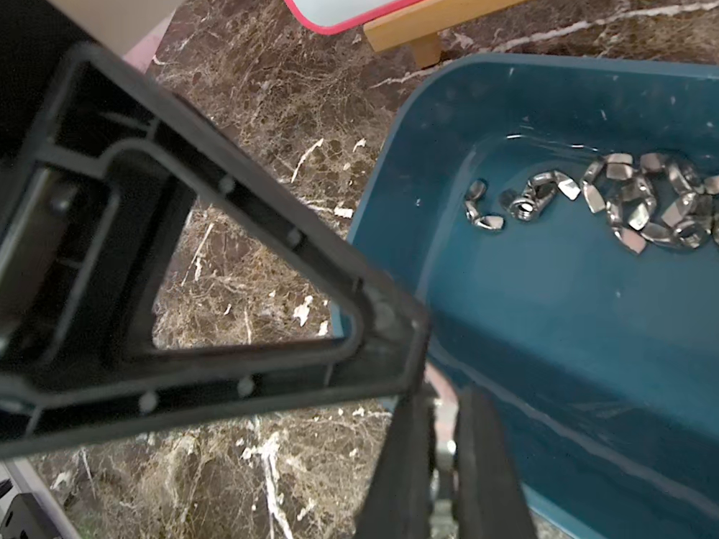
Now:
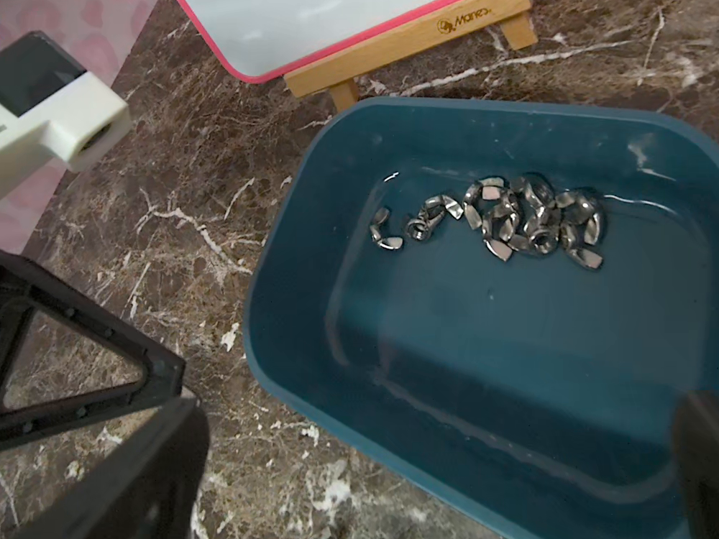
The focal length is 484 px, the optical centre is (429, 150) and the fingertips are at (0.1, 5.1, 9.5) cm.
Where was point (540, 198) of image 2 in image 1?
[687, 181]
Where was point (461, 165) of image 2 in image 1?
[576, 136]
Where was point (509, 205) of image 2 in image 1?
[644, 188]
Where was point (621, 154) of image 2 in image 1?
out of view
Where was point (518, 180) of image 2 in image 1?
[651, 157]
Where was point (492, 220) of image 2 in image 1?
[622, 204]
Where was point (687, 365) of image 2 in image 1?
out of view
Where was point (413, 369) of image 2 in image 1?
[522, 370]
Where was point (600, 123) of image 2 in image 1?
out of view
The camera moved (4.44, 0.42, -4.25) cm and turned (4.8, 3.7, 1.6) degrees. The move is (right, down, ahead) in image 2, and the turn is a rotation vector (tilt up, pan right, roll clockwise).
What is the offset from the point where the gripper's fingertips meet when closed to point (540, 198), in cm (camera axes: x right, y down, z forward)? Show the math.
Match in image 1: (687, 181)
Lens distortion: small
Corrected for the turn = (687, 181) rotated by (-4.8, -3.7, -1.6) degrees = (651, 214)
Shift in x = 651 - 540 = 111 px
Pixels from centre = 651 - 429 = 222 px
Depth = (focal length · move right - pixels from centre · move ahead) / shift = (484 · 4.44 - 222 · (-4.25)) / 111 = (2148.96 - (-943.5)) / 111 = 3092.46 / 111 = 27.9 cm
Right of the camera ≈ 6.4 cm
Down from the camera ≈ 2.5 cm
From the fingertips = (right, down, depth) - fingertips = (6.4, 2.5, 27.9) - (0.1, 5.1, 9.5) = (6.3, -2.6, 18.4) cm
Between the fingers? no
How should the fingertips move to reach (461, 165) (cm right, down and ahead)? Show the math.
Match in image 1: (576, 136)
Lens distortion: small
Corrected for the turn = (576, 136) rotated by (-4.8, -3.7, -1.6) degrees = (543, 173)
Shift in x = 543 - 461 = 82 px
Pixels from centre = 543 - 429 = 114 px
Depth = (focal length · move right - pixels from centre · move ahead) / shift = (484 · 4.44 - 114 · (-4.25)) / 82 = (2148.96 - (-484.5)) / 82 = 2633.46 / 82 = 32.1 cm
Right of the camera = (x - centre x) · depth / focal length = (461 - 429) · 32.1 / 484 = 2.1 cm
Down from the camera = (y - centre y) · depth / focal length = (165 - 150) · 32.1 / 484 = 1.0 cm
From the fingertips = (right, down, depth) - fingertips = (2.1, 1.0, 32.1) - (0.1, 5.1, 9.5) = (2.0, -4.1, 22.6) cm
Between the fingers? no
